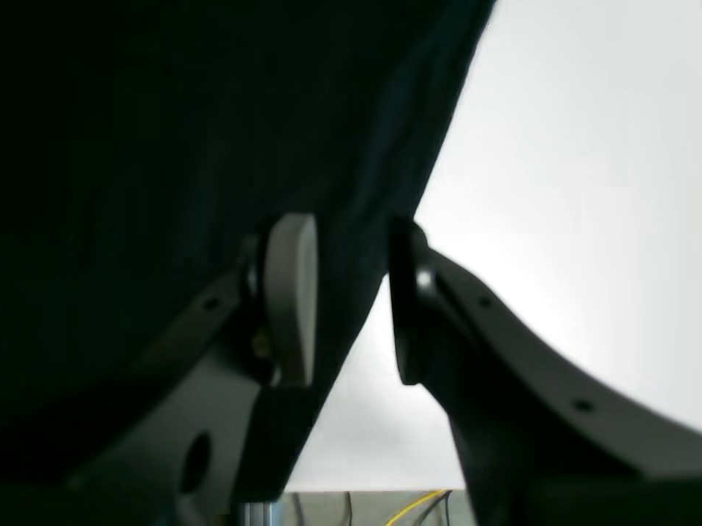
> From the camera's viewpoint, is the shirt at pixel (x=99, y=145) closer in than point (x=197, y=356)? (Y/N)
N
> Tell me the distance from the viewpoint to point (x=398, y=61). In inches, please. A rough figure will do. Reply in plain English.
Looking through the camera, point (x=398, y=61) is about 10 inches away.
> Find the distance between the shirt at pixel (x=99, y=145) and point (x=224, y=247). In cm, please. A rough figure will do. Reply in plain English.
The real-world distance between the shirt at pixel (x=99, y=145) and point (x=224, y=247) is approximately 10 centimeters.
